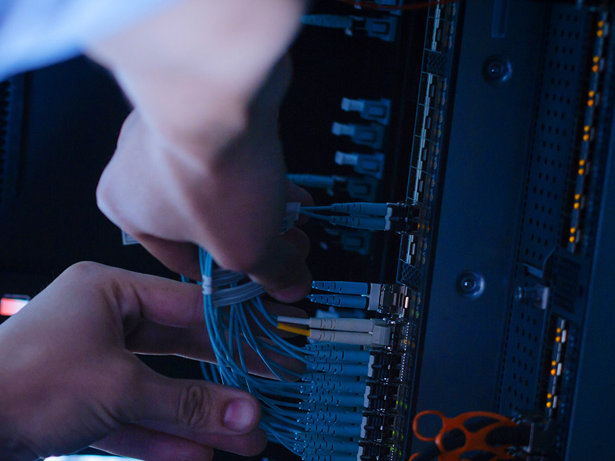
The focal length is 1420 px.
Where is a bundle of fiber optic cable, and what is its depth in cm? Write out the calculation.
Position in the image: (289, 369)
Endpoints: (200, 259), (362, 435)
Size in the image = √((362 − 200)² + (435 − 259)²) = 239 px
Actual size ≈ 12.0 cm
Distance from the camera = focal length × actual size ÷ size in the image = 1420 × 12.0 ÷ 239 = 71.3 cm
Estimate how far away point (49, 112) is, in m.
0.793
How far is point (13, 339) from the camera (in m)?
0.662
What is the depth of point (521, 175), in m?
0.676
